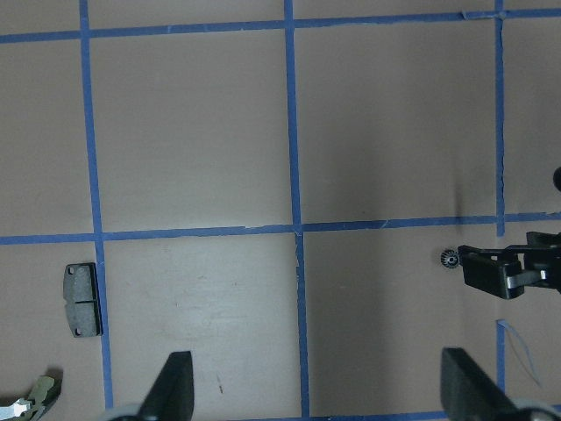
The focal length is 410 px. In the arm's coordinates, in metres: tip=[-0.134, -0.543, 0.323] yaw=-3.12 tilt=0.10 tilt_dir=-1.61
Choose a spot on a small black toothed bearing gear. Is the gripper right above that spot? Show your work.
Small black toothed bearing gear: at (449, 256)
Where the gripper would land: (294, 256)
Error right in the picture ≈ 0.185 m
Error up in the picture ≈ -0.004 m
Picture right, in the arm's axes = (cos(yaw), sin(yaw)) = (cos(-3.12), sin(-3.12)) = (-1.000, -0.022)
Picture up, in the arm's axes = (-sin(yaw), cos(yaw)) = (0.022, -1.000)
Move = error right × picture right + error up × picture up = 0.185 × (-1.000, -0.022) + (-0.004) × (0.022, -1.000) = (-0.185, 0.000) m
New position = tip + move = (-0.134, -0.543) + (-0.185, 0.000) = (-0.319, -0.543) m
Length of the move = √((-0.185)² + 0.000²) = 0.185 m
Lined up (within 0.02 m)? 0.185 ≥ 0.02, so no
